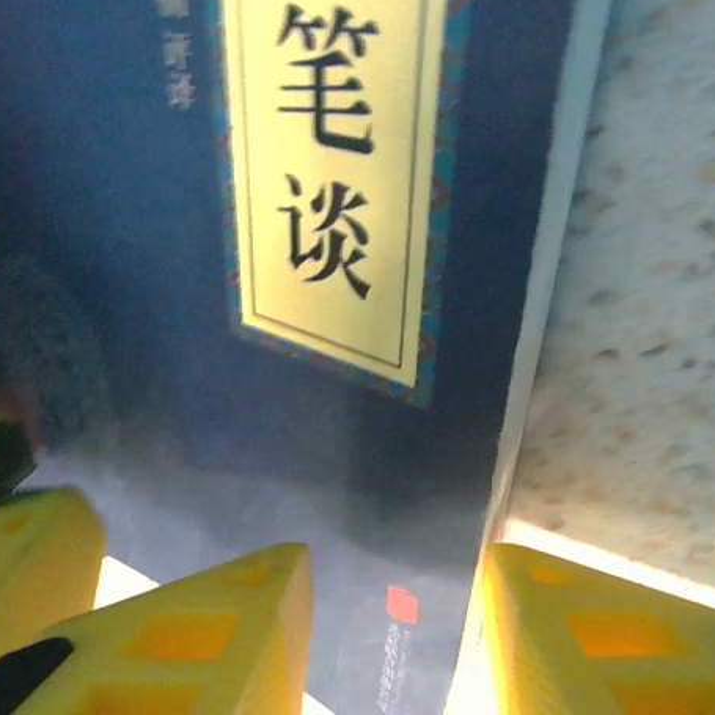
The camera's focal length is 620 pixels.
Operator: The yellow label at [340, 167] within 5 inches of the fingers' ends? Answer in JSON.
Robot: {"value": true}
